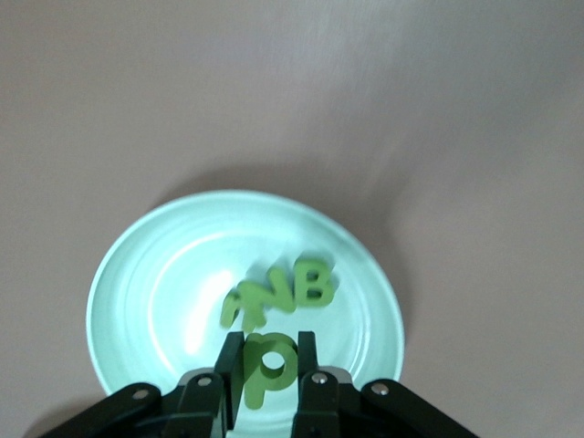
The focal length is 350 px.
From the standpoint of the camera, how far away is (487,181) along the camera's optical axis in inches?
8.11

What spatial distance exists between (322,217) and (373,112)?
2.64 inches

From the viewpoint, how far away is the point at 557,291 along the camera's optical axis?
219 millimetres

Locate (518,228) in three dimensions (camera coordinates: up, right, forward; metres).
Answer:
(-0.005, 0.135, 0.211)

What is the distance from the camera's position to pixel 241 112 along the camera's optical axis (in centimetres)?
20.8

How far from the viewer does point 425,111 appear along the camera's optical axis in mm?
199

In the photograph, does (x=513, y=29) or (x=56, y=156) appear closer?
(x=513, y=29)

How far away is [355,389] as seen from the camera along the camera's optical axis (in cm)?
11.9

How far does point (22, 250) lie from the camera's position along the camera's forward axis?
24.3cm

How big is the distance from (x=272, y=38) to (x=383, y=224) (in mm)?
126

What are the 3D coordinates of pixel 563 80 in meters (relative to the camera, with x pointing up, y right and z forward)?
(0.076, 0.146, 0.190)

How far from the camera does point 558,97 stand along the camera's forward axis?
19.2 cm

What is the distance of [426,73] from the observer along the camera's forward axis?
19.5cm

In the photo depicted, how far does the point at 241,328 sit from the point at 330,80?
0.164 meters

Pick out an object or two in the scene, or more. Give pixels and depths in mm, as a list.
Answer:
- green plate [127, 302]: 223 mm

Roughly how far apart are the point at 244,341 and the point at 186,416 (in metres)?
0.061

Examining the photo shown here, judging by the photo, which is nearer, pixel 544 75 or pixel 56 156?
pixel 544 75

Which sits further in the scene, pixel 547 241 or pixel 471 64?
pixel 547 241
